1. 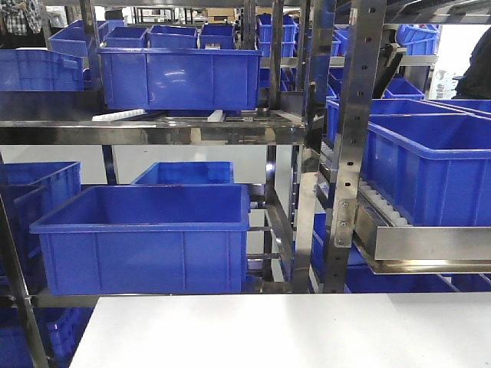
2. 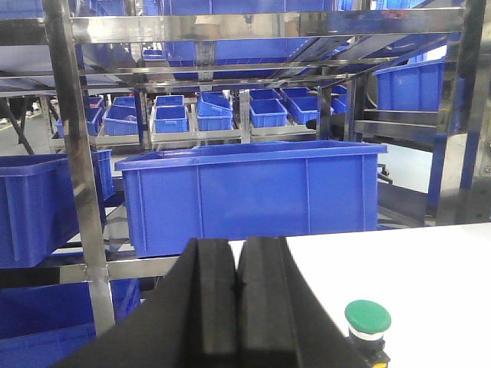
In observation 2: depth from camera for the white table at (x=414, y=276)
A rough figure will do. About 49 centimeters.
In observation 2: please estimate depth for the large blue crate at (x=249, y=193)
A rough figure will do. About 65 centimeters.
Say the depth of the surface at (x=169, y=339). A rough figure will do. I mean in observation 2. About 7 centimeters.
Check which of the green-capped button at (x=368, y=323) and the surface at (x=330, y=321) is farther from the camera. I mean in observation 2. The green-capped button at (x=368, y=323).
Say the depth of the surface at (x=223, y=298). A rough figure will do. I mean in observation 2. About 9 centimeters.
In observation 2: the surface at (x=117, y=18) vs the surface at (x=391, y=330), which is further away The surface at (x=117, y=18).
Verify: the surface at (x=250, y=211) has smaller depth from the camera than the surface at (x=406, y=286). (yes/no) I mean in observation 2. No.
